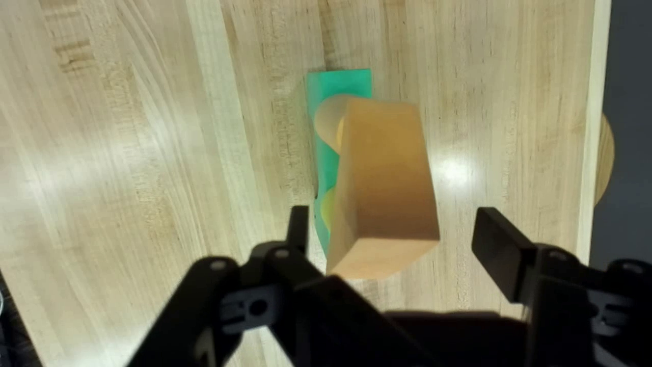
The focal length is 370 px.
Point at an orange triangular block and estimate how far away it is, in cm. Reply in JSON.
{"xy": [389, 168], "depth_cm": 16.7}
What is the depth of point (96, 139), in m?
0.314
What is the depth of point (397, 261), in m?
0.174
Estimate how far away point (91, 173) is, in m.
0.321
